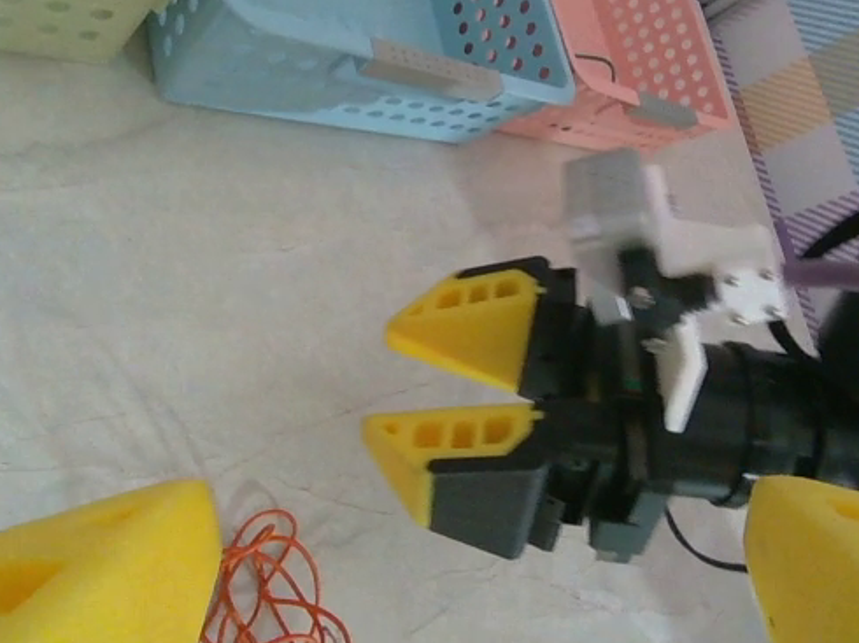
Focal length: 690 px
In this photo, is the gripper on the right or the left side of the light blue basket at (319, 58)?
right
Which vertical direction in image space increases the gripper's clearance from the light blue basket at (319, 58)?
down
